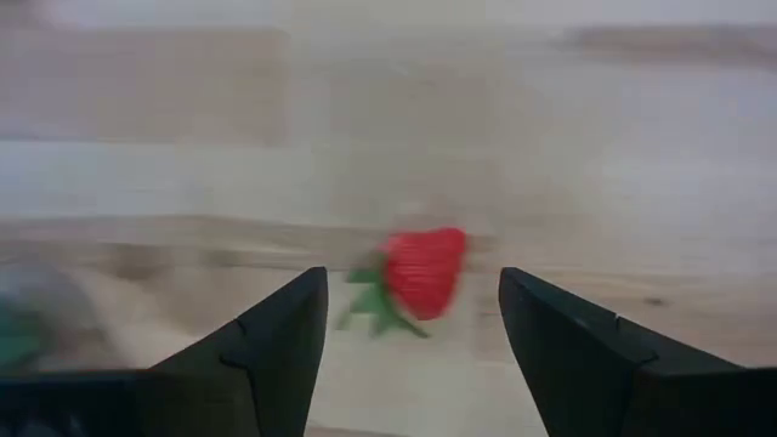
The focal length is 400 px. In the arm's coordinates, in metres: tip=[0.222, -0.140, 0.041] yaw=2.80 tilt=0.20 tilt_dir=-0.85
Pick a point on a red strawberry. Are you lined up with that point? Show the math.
Red strawberry: at (425, 254)
Where the gripper would land: (431, 249)
Offset right in the image ~ -0.002 m
Offset up in the image ~ -0.002 m
Image right, in the arm's axes = (cos(yaw), sin(yaw)) = (cos(2.80), sin(2.80)) = (-0.942, 0.335)
Image up, in the arm's axes = (-sin(yaw), cos(yaw)) = (-0.335, -0.942)
Move = offset right * image right + offset up * image up = -0.002 * (-0.942, 0.335) + (-0.002) * (-0.335, -0.942) = (0.003, 0.001) m
Target = tip + move = (0.222, -0.140) + (0.003, 0.001) = (0.225, -0.139) m
Distance to move = sqrt(0.003**2 + 0.001**2) = 0.003 m
Lined up (within 0.02 m)? 0.003 < 0.02, so yes
